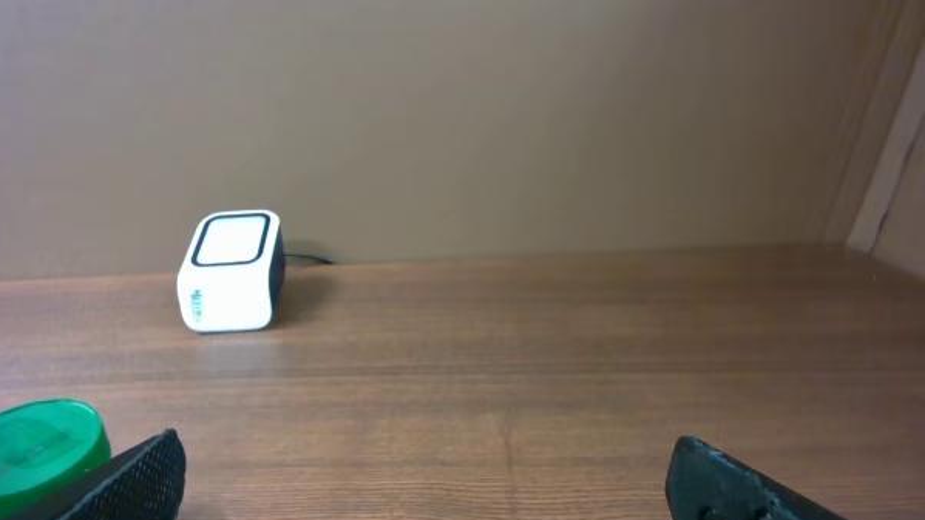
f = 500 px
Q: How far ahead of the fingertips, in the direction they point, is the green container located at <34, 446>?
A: 4.6in
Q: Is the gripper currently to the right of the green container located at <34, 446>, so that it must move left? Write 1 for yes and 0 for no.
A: 1
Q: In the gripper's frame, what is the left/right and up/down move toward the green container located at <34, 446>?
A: 7.7in left, 4.3in down
